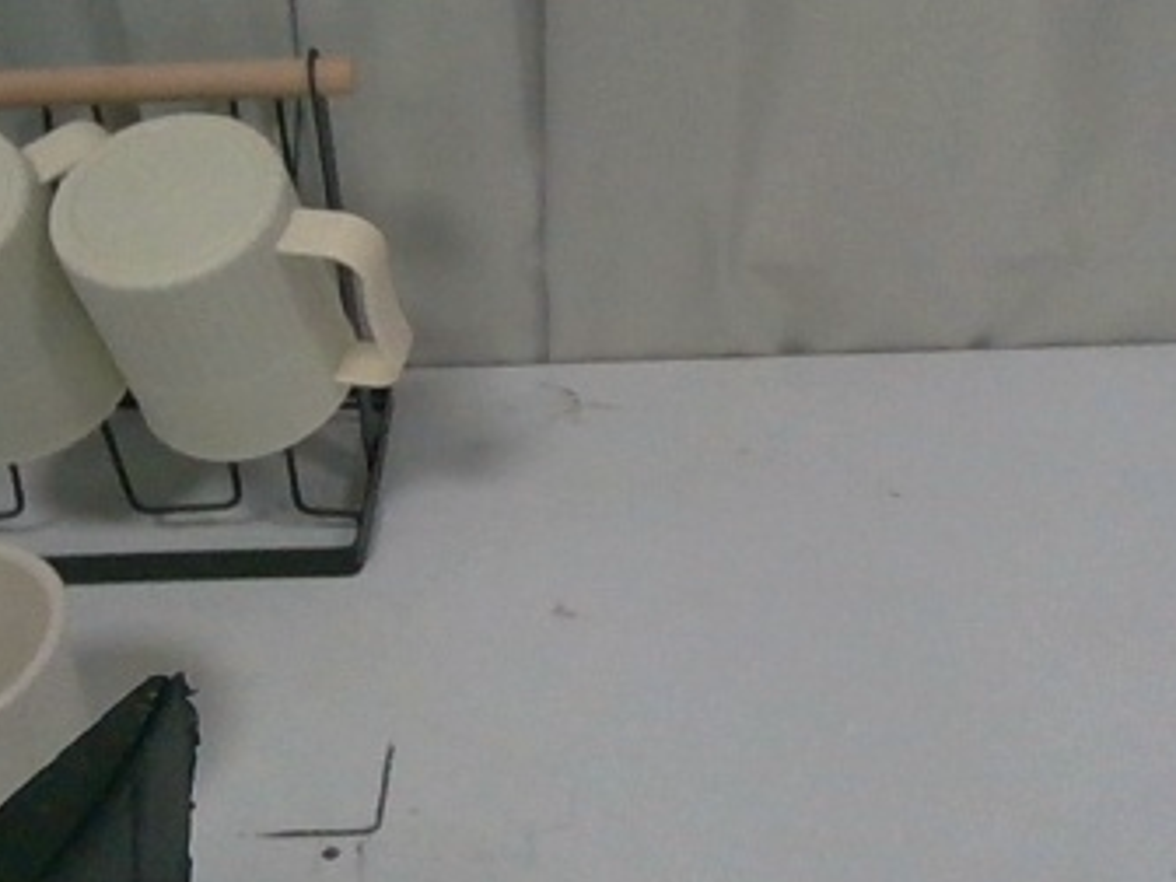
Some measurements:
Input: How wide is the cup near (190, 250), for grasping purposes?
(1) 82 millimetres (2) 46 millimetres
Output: 1
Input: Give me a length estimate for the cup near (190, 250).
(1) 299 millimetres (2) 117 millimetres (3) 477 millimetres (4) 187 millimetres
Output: 2
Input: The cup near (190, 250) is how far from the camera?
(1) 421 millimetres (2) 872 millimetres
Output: 1
